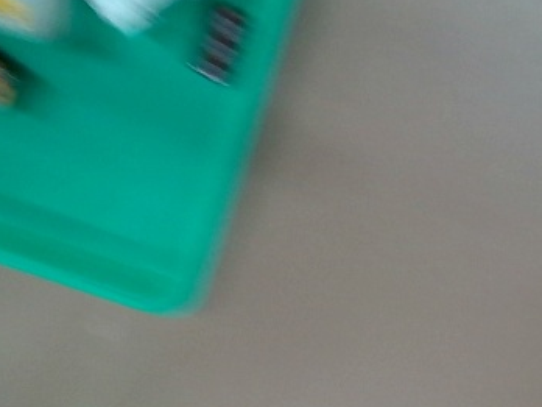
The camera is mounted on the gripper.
What's the distance from my viewpoint to the spot at pixel x=360, y=230 (metres)? Leave out the unit. 0.516
0.3 m — is the spot at pixel x=30, y=175 closer than that to the camera? no
Report the depth value at the spot at pixel x=172, y=389. Use metres. Leave out the unit. 0.609
Please report the distance between the lens and the spot at pixel x=441, y=92. Use metres. Leave out the unit. 0.464
How far is the spot at pixel x=168, y=201 from me, looking through this camera (metres)? Leave out the unit. 0.530
Compared with the spot at pixel x=530, y=22, is the spot at pixel x=64, y=167 closer to the camera? no
